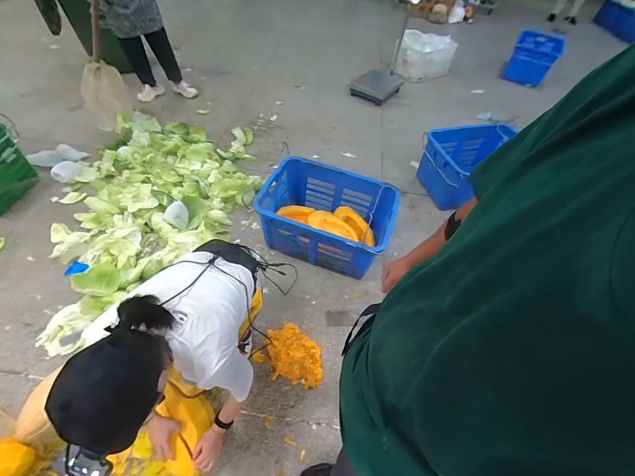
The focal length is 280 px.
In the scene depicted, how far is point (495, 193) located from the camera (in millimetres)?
282

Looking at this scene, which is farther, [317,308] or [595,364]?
[317,308]

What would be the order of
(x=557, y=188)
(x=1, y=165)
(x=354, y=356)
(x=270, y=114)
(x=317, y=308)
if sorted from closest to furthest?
1. (x=557, y=188)
2. (x=354, y=356)
3. (x=317, y=308)
4. (x=1, y=165)
5. (x=270, y=114)

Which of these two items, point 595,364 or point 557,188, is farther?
point 557,188

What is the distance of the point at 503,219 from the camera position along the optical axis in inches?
9.89

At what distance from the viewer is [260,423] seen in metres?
1.154

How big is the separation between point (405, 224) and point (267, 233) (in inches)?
36.73

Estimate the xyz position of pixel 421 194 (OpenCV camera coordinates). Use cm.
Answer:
(74.3, -31.1, 201.3)

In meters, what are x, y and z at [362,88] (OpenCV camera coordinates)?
(0.392, -1.286, 2.439)

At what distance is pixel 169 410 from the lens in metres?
1.002

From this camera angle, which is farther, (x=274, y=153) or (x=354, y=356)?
(x=274, y=153)

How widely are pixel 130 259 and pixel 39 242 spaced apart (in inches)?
21.77

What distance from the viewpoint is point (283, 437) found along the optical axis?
3.705ft

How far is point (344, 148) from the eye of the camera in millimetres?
2204

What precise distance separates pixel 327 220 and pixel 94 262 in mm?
1288

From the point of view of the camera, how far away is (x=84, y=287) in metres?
1.374

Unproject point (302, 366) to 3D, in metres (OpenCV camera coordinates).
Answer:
(-0.069, 0.578, 1.270)

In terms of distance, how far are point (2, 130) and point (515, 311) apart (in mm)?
2500

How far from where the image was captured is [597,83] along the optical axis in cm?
22.2

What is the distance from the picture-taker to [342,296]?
1.514m

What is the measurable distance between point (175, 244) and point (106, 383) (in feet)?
3.659

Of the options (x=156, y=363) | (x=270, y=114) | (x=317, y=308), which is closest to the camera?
(x=156, y=363)

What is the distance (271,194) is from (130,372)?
1.139 metres
